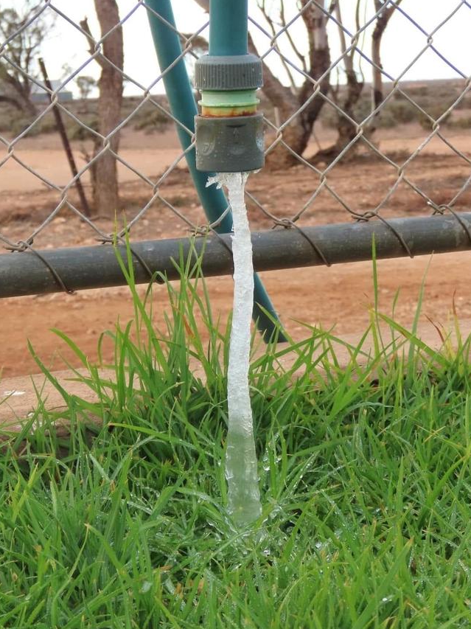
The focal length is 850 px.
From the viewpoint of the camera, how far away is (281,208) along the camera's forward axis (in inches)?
265

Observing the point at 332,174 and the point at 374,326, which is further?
the point at 332,174

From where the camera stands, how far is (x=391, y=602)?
2.97 ft

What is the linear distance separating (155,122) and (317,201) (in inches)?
257

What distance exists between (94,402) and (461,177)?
23.5 feet

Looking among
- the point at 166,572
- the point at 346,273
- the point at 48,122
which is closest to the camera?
the point at 166,572

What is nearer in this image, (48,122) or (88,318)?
(88,318)

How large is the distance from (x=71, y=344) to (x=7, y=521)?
0.96ft

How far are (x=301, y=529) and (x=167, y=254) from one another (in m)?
0.53

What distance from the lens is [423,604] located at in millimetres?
912

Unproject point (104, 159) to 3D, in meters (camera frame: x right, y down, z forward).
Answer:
(-1.00, -1.18, 6.49)

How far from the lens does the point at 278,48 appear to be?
153 cm

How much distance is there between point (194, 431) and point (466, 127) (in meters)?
11.8

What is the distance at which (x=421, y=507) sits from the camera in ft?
3.57

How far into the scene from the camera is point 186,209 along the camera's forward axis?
6.71m

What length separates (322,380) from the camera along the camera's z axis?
4.27 ft

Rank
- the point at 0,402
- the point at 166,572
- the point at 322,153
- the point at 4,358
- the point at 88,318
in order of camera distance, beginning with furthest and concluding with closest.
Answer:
the point at 322,153, the point at 88,318, the point at 4,358, the point at 0,402, the point at 166,572

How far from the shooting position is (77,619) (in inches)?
35.1

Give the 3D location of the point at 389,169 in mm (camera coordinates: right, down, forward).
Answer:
(1506, -1412, 8352)

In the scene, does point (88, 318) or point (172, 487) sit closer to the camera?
point (172, 487)

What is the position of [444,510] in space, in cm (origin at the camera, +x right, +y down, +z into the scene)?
(27, 25, 109)

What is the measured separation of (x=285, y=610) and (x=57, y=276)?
0.66 m

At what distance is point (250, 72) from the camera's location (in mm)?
914
